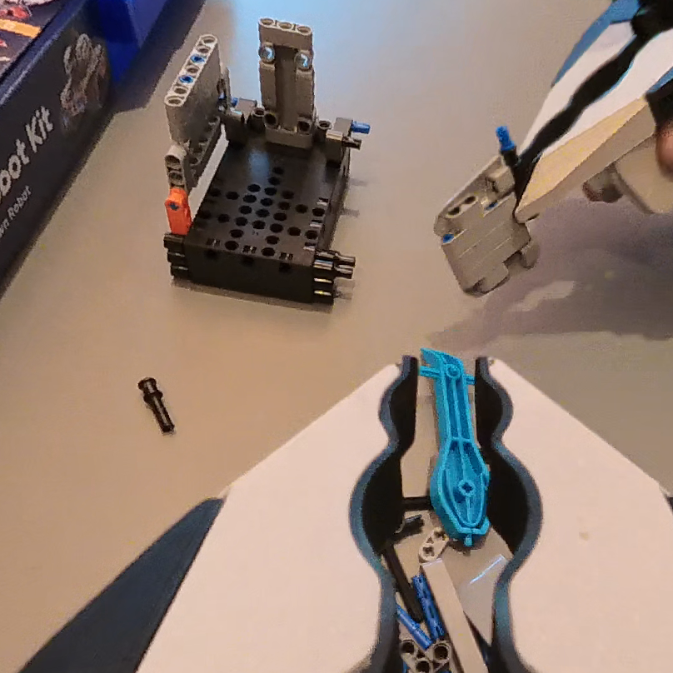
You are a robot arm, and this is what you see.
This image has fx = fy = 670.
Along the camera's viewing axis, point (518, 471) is 0.094 meters out.
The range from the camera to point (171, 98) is 0.301 meters.
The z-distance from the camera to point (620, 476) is 0.091 meters.
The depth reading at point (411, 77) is 0.465 meters.
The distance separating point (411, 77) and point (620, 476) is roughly 0.417 meters.
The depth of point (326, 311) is 0.325 meters.
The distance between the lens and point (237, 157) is 0.357 meters.
